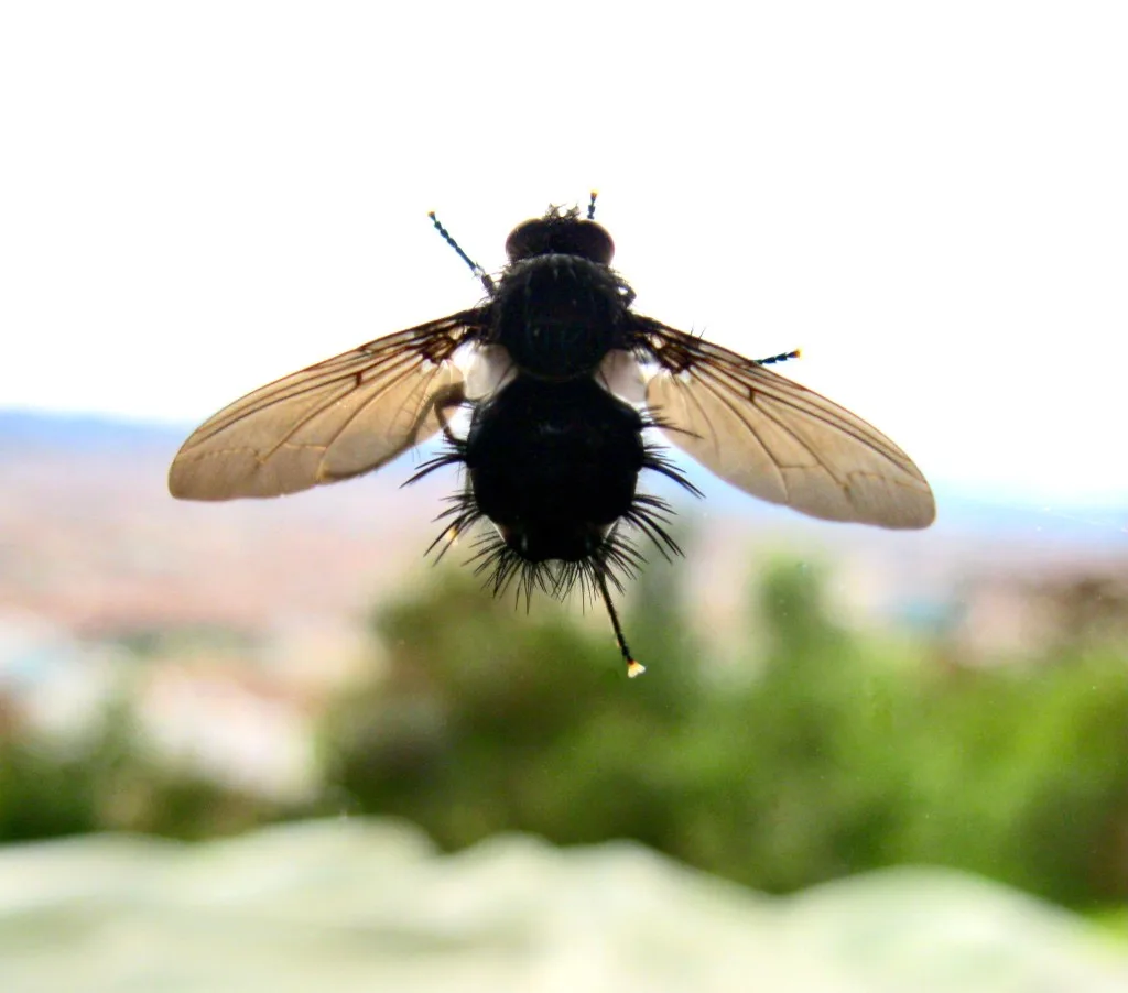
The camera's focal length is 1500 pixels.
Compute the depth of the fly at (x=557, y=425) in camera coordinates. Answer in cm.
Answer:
5.3
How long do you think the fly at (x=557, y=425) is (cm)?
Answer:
2.6
